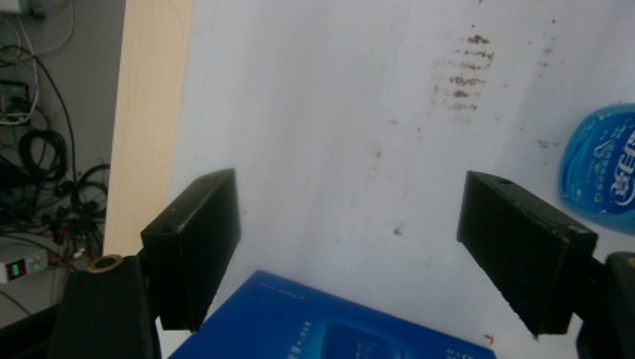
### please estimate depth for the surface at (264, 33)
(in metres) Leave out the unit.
0.305

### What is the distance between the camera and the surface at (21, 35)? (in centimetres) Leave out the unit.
114.5

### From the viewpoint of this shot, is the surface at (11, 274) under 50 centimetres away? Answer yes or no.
No.

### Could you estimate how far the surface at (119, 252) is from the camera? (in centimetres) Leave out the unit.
40.5

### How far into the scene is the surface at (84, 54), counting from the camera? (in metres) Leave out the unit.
1.109

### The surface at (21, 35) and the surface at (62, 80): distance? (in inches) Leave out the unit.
8.3

